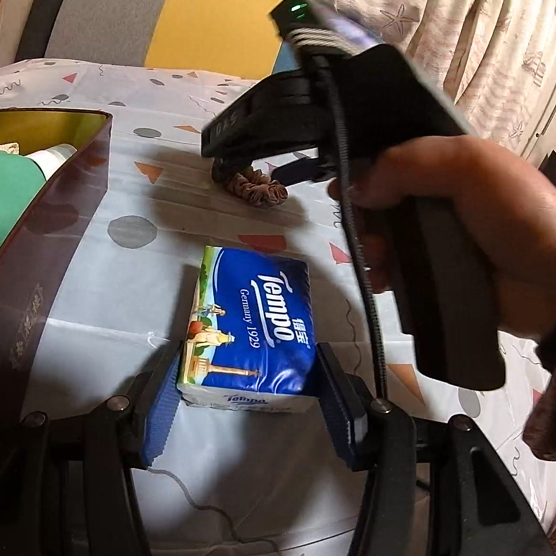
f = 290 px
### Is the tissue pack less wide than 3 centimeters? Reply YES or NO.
NO

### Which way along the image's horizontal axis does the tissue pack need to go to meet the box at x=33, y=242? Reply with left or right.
left

